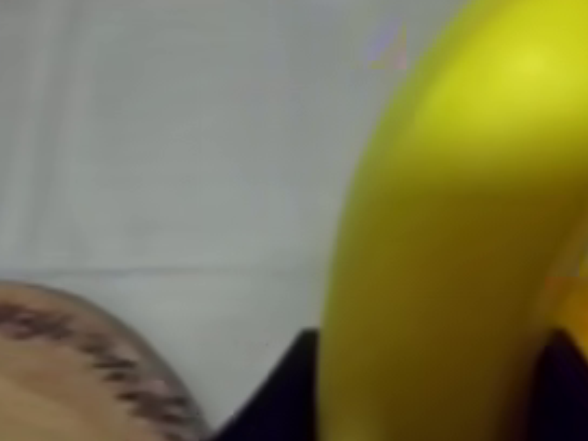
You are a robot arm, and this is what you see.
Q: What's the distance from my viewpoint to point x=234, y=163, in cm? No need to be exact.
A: 47 cm
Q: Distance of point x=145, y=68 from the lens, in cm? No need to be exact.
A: 50 cm
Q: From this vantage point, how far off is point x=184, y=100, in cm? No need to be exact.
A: 49 cm
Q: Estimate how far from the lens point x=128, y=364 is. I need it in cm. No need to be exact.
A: 44 cm
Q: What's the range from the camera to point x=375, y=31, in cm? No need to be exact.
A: 47 cm
